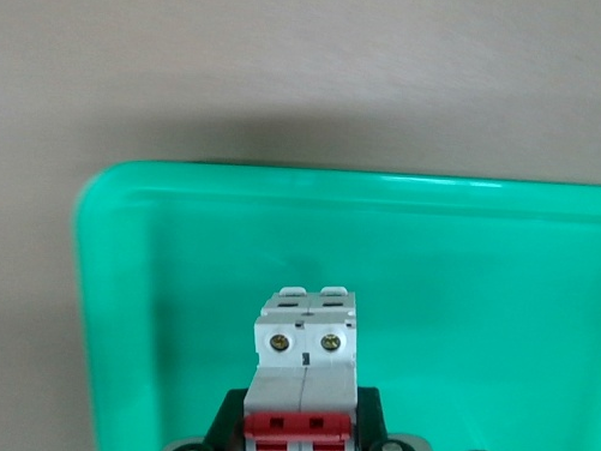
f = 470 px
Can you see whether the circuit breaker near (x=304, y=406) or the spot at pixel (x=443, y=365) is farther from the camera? The spot at pixel (x=443, y=365).
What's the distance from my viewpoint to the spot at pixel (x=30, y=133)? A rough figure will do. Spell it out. Two hundred fifty-nine millimetres.
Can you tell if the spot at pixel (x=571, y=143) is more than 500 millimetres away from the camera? No.
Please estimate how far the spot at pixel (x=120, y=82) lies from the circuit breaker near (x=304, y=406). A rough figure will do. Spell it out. One hundred ninety-three millimetres.
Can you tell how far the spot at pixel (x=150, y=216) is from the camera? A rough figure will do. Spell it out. Two hundred sixty-one millimetres.
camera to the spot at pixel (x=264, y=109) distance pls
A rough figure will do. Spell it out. Two hundred forty-six millimetres.
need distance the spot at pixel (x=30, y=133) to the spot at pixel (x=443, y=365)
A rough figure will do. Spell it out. Two hundred sixty-six millimetres.
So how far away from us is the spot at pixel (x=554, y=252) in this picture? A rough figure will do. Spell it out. Two hundred fifty millimetres.
